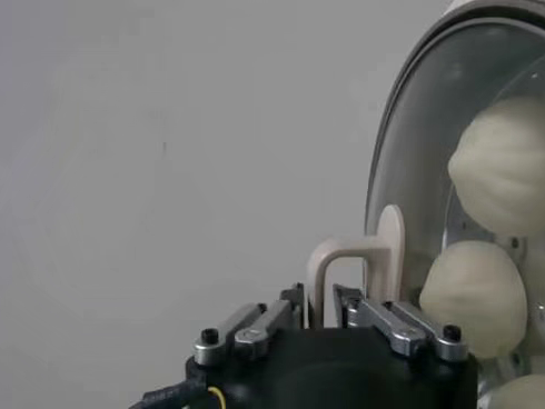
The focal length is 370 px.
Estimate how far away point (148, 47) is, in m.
0.493
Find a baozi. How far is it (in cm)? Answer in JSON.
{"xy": [517, 159], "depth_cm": 17.9}
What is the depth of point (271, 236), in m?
0.509
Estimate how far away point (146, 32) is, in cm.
49.3
